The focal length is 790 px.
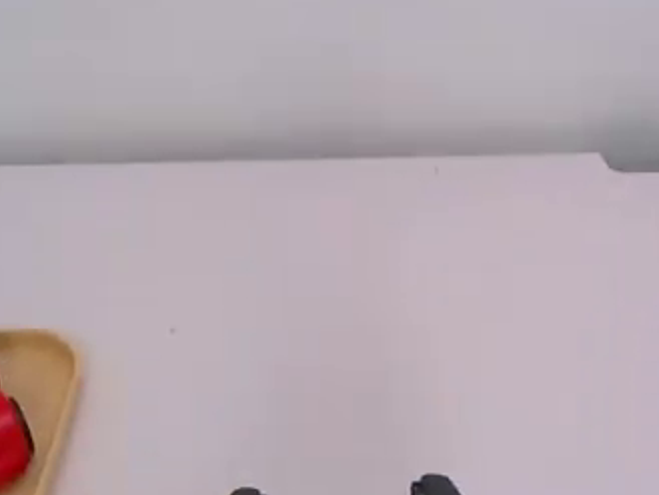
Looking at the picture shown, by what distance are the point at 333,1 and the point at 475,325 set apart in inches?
9.91

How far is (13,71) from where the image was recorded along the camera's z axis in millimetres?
547

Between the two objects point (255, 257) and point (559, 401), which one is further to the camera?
point (255, 257)

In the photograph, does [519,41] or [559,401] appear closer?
[559,401]

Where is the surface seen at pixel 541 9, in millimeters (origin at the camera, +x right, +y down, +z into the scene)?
(148, -166, 540)

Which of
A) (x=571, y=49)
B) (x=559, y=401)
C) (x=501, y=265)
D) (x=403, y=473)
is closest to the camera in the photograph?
(x=403, y=473)

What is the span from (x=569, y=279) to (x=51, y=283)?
29.4cm

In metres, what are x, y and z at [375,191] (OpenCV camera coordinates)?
(0.031, -0.038, 0.527)

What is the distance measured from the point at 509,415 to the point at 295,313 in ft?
0.414

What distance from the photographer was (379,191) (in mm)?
527

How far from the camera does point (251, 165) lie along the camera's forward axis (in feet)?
1.836

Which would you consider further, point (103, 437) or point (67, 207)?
point (67, 207)

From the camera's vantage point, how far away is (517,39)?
1.809 ft

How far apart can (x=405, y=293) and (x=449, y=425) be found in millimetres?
99

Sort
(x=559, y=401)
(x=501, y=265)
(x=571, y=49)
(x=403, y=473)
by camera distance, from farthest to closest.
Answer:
(x=571, y=49) > (x=501, y=265) > (x=559, y=401) > (x=403, y=473)

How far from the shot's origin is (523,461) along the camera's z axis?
0.335m

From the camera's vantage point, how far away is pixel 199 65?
551 mm

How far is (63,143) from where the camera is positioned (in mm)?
579

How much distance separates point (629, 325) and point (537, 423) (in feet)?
0.304

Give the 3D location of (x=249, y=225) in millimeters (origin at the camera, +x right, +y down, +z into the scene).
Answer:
(-50, -14, 494)

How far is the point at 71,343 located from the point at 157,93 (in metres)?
0.235

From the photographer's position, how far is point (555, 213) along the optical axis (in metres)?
0.503

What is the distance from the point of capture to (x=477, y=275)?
0.448 metres
